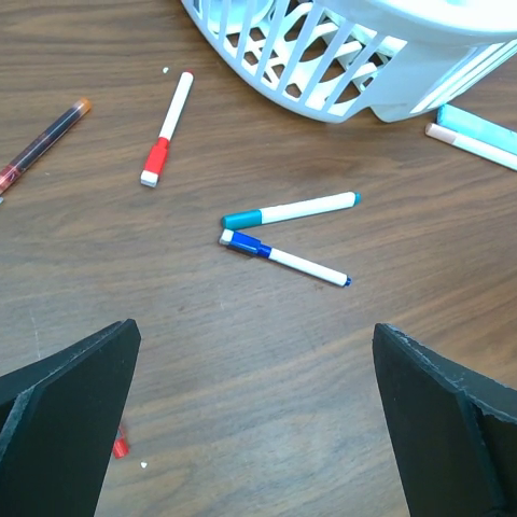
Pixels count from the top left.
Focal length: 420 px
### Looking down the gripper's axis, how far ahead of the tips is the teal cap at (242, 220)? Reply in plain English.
Something like 16.3 centimeters.

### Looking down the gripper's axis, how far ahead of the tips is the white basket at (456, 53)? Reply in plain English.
Something like 21.7 centimeters.

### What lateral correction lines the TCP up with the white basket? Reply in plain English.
Best guess: 13.3 centimeters right.

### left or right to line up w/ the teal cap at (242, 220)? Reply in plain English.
Left, I think.

